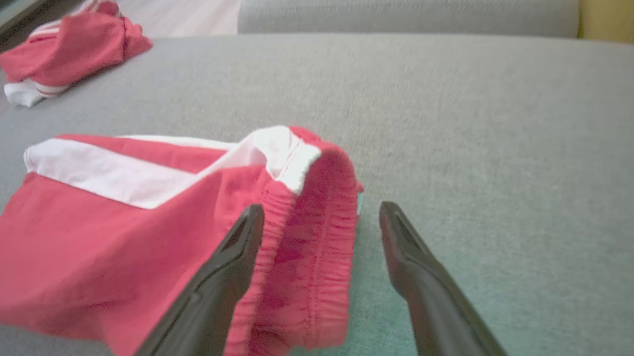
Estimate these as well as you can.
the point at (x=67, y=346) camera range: 0.175m
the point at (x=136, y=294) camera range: 0.147m
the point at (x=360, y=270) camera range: 0.161m
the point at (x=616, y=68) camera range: 0.226m
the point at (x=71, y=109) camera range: 0.335m
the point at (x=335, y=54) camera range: 0.299m
